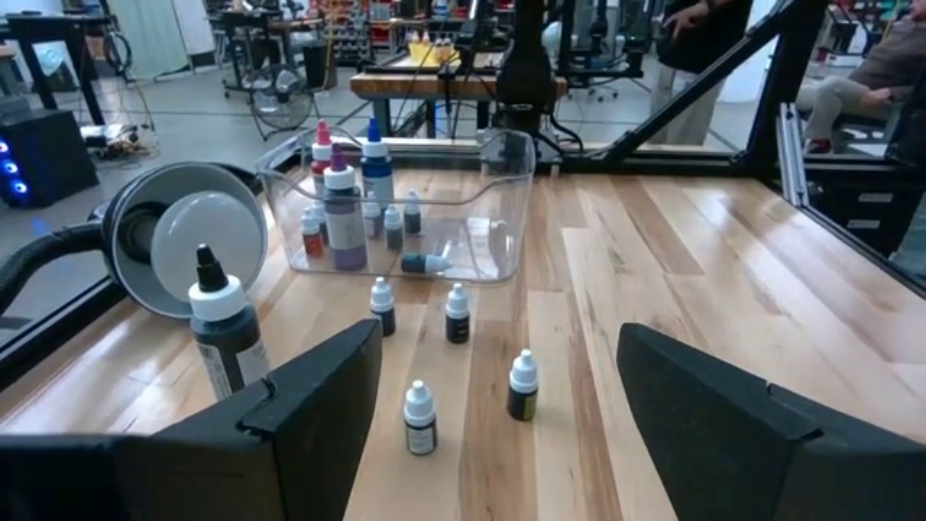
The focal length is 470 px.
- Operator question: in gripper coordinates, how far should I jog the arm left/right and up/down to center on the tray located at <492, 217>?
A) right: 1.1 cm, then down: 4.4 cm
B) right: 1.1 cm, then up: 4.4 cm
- A)
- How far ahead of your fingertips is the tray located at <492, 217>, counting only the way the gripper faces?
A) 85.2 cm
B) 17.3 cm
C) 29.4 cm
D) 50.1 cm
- C)
